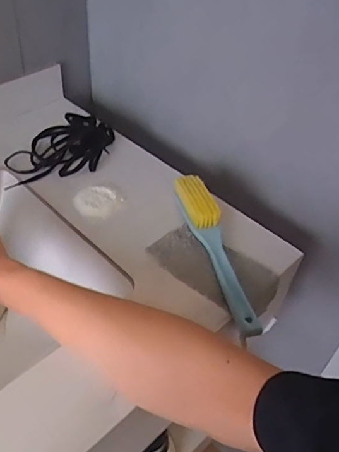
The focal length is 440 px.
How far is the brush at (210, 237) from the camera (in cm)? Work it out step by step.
Edges: (184, 176), (261, 335)
True size parallel to the image plane ≈ 20.7 cm
Size in pixels = √((261 - 184)² + (335 - 176)²) = 177 px
Distance from the camera = focal length × true size / size in pixels = 440 × 20.7 / 177 = 51.5 cm
